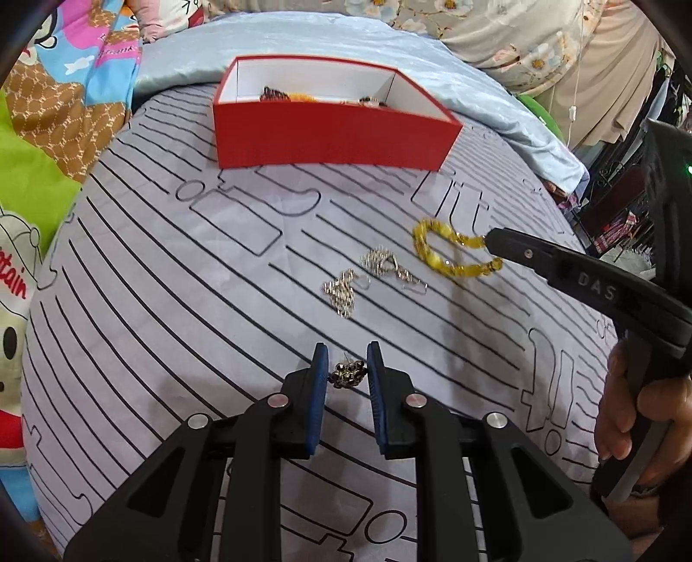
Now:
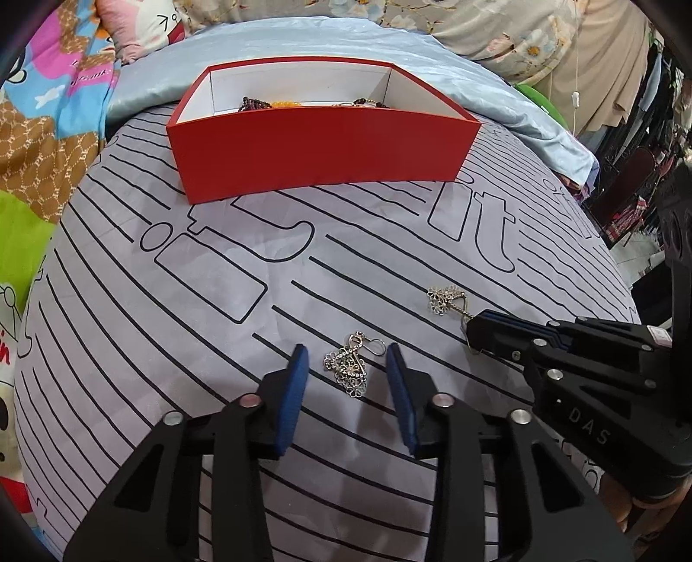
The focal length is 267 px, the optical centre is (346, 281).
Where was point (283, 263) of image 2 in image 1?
[295, 217]
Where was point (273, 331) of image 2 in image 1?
[285, 262]
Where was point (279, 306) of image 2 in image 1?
[290, 246]
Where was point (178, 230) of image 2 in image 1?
[209, 187]
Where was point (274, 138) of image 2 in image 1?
[297, 123]
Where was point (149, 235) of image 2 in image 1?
[184, 189]
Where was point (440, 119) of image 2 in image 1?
[430, 121]
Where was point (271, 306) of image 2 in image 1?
[285, 245]
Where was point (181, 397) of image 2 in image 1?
[204, 310]
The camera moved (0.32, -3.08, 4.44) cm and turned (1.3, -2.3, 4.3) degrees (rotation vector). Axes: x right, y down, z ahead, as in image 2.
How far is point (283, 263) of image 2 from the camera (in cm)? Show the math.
Same point in image 1: (295, 217)
Lens distortion: small
Without the rotation = (295, 217) rotated by (-1.3, 2.3, -4.3) degrees = (302, 227)
Shift in y = 227 − 263 = -36 px
Pixels from centre = 227 − 281 = -54 px
Depth = (focal length × move down − pixels from centre × move ahead) ÷ shift = (267 × (-3.08) − (-54) × 4.44) ÷ (-36) = (-822.36 − (-239.76)) ÷ (-36) = -582.6 ÷ (-36) = 16.2 cm
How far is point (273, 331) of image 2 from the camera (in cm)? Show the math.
Same point in image 1: (285, 262)
Lens distortion: small
Without the rotation = (285, 262) rotated by (-1.3, 2.3, -4.3) degrees = (295, 272)
Shift in y = 272 − 331 = -59 px
Pixels from centre = 272 − 281 = -9 px
Depth = (focal length × move down − pixels from centre × move ahead) ÷ shift = (267 × (-3.08) − (-9) × 4.44) ÷ (-59) = (-822.36 − (-39.96)) ÷ (-59) = -782.4 ÷ (-59) = 13.3 cm
